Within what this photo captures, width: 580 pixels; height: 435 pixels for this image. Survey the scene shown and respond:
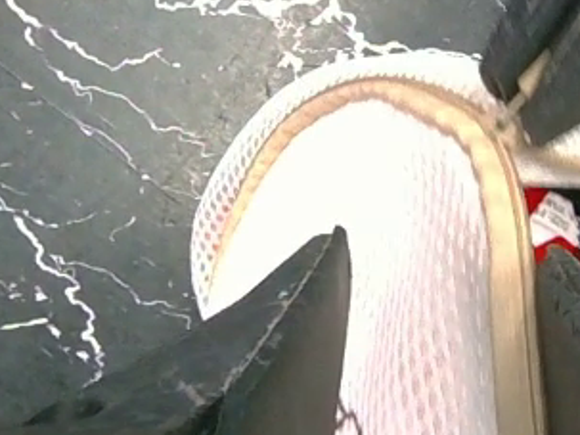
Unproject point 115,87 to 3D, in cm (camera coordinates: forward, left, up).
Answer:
(35.4, 6.9, 5.4)

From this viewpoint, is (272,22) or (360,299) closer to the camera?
(360,299)

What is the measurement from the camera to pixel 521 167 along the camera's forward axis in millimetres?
155

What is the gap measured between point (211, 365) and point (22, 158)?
11.18 inches

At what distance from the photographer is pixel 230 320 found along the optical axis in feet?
0.342

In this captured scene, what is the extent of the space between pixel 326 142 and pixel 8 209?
0.200 meters

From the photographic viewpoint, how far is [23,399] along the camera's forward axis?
35.6 centimetres

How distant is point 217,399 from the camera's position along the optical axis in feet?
0.261

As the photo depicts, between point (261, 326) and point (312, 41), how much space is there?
268mm

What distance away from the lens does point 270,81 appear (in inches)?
13.94

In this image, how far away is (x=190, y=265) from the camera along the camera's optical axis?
0.352 m

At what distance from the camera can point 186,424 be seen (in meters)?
0.070

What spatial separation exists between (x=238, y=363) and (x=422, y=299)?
0.078m

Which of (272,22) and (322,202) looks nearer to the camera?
(322,202)

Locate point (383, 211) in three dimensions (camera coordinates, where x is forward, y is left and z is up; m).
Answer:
(0.174, -0.020, 0.001)

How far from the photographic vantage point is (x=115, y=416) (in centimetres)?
7.5

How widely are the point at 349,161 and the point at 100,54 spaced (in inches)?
7.78

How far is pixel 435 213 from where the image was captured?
16.2 cm

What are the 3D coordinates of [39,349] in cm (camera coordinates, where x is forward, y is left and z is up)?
(35.5, 9.6, -5.1)
